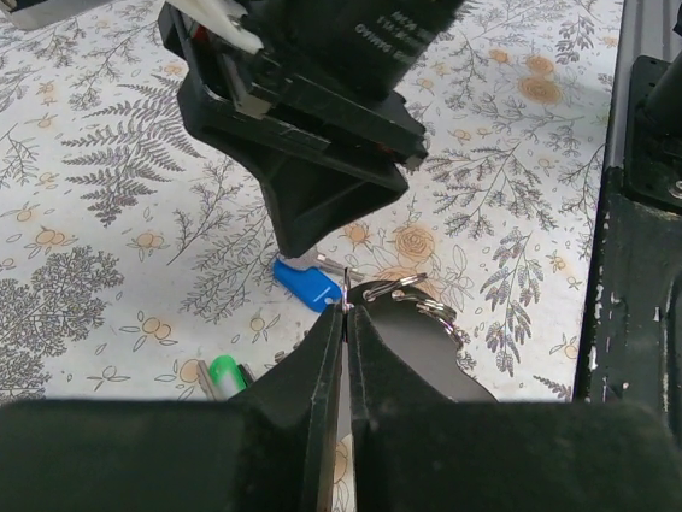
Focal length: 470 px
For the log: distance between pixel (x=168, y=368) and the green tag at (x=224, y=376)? It's about 1.3in.
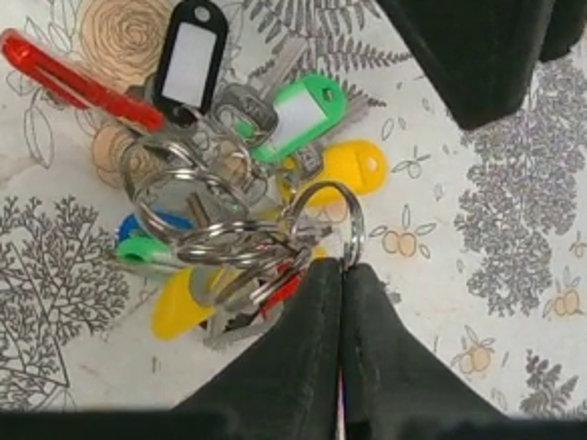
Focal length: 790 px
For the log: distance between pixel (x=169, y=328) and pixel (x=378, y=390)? It's about 7.7in.
